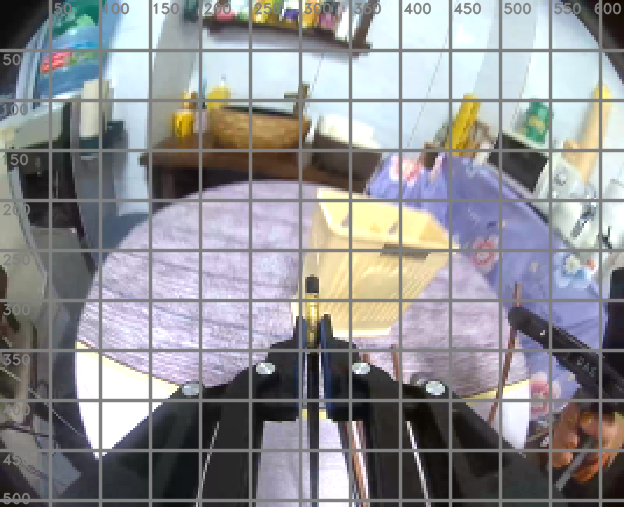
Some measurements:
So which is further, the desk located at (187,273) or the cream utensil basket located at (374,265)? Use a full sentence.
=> Comparing the desk located at (187,273) with the cream utensil basket located at (374,265), the object at greater depth is the desk.
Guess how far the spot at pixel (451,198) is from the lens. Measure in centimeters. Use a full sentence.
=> Looking through the camera, the spot at pixel (451,198) is about 95.1 centimeters away.
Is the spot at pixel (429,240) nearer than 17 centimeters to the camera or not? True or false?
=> false
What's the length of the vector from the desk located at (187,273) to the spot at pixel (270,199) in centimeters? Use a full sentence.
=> The desk located at (187,273) and the spot at pixel (270,199) sit about 27.1 centimeters from each other.
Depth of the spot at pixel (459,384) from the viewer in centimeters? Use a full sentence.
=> The spot at pixel (459,384) appears at a camera distance of 26.0 centimeters.
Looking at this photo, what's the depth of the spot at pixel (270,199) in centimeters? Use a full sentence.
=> The depth at the spot at pixel (270,199) is 50.7 centimeters.
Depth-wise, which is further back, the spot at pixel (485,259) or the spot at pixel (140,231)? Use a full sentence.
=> Checking the spot at pixel (485,259) against the spot at pixel (140,231), the farther from the camera turns out to be the spot at pixel (485,259).
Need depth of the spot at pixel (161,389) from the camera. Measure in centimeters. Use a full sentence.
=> In camera coordinates, the spot at pixel (161,389) has a depth of 17.7 centimeters.
